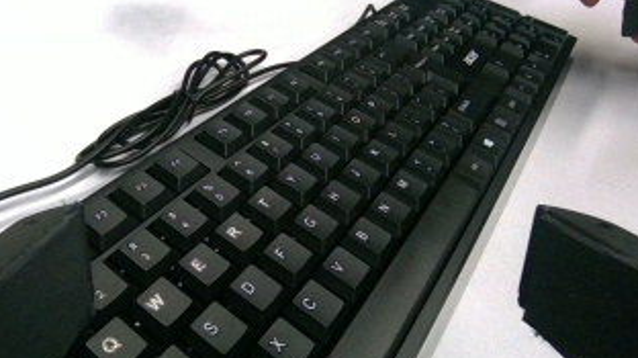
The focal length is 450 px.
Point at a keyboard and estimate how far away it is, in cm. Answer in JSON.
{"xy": [283, 236], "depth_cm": 16.6}
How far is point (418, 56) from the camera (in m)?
0.28
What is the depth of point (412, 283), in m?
0.16
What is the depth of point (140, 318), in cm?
14.0
